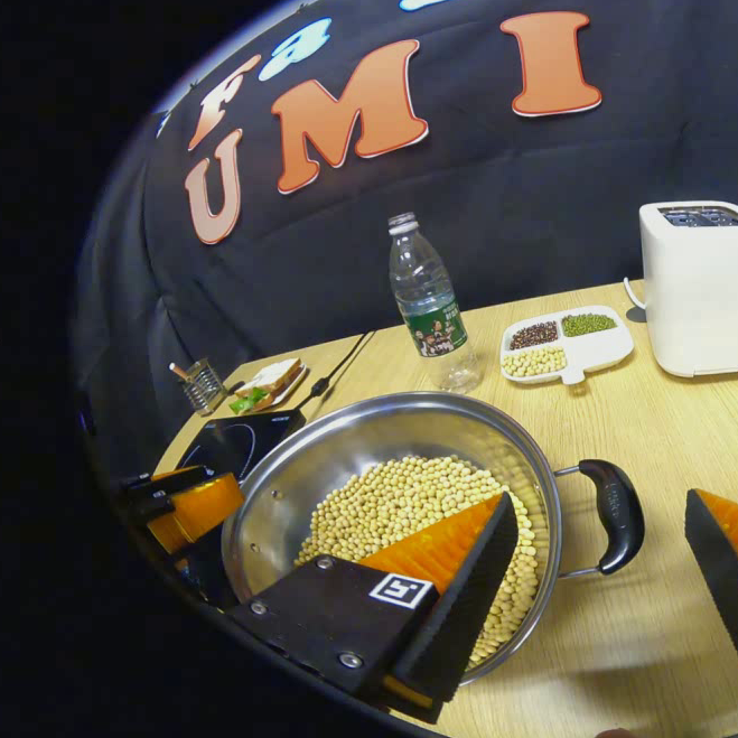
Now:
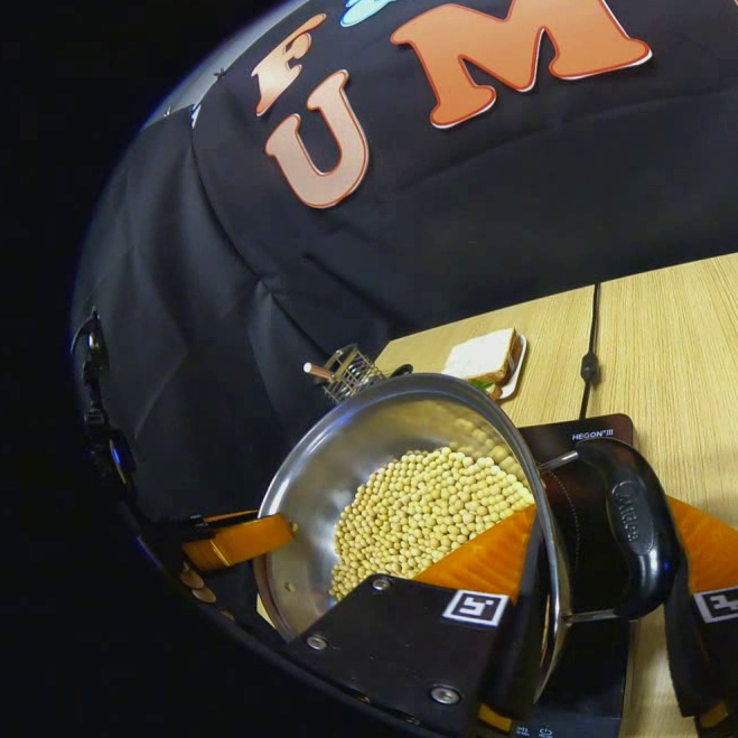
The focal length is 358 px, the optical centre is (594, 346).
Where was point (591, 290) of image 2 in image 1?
[366, 336]
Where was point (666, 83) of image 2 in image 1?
[440, 155]
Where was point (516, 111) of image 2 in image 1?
[332, 182]
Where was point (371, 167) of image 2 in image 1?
[240, 217]
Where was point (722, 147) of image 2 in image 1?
[477, 210]
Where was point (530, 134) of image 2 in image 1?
[338, 203]
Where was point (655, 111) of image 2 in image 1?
[425, 182]
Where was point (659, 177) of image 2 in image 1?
hidden
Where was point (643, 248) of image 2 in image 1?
hidden
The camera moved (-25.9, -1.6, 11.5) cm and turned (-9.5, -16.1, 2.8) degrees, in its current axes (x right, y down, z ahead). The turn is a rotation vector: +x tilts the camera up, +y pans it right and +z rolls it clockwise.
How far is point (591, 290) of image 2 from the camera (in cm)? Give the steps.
In image 1: (366, 336)
Lens distortion: too large to triangulate
Estimated depth ≈ 55.5 cm
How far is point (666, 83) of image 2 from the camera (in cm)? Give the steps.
In image 1: (440, 155)
Lens distortion: too large to triangulate
Estimated depth ≈ 37.9 cm
